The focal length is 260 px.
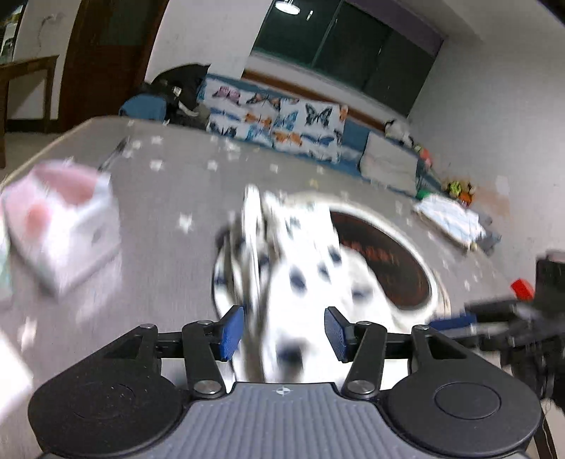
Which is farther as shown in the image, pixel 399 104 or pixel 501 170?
pixel 399 104

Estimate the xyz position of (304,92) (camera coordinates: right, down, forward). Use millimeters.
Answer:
(182, -1455, 2154)

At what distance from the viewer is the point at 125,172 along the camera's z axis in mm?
323

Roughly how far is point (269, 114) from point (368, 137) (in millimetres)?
867

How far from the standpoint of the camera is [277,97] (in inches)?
65.62

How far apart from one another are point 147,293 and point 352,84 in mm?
2992

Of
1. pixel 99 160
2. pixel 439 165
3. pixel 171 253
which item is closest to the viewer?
pixel 171 253

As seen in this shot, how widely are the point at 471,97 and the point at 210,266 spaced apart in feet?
9.458

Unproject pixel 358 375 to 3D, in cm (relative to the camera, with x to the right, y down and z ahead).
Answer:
(2.1, 3.5, 6.6)

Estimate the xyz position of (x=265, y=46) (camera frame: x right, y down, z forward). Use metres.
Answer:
(-0.193, -1.980, 2.028)

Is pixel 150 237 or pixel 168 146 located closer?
pixel 150 237

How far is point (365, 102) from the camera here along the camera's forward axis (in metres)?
2.401

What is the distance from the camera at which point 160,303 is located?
20.0cm

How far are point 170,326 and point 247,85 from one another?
1884mm

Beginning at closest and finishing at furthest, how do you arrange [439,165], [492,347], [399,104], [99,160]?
1. [492,347]
2. [99,160]
3. [439,165]
4. [399,104]

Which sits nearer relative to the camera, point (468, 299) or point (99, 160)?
point (99, 160)

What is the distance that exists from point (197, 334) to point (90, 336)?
0.129m

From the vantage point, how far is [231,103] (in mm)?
1581

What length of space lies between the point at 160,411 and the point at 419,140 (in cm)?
317.8

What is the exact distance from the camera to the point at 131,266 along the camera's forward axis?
0.215 m

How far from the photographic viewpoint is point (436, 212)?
0.653 m

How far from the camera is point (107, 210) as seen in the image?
18.3 centimetres

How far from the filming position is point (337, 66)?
89.21 inches
